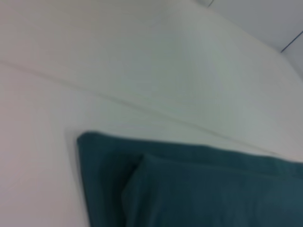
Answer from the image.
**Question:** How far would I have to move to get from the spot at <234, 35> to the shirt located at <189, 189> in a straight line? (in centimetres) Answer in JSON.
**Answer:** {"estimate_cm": 66.2}

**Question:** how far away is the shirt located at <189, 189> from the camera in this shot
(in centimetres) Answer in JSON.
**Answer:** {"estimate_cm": 30.4}

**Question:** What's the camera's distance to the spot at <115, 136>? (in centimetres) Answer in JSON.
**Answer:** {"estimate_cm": 29.3}

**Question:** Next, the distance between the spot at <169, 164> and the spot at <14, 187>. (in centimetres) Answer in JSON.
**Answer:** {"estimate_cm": 15.8}

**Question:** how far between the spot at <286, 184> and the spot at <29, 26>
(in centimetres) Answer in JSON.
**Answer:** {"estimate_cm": 41.1}

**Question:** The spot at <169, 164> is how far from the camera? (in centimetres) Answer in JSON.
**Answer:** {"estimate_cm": 31.2}

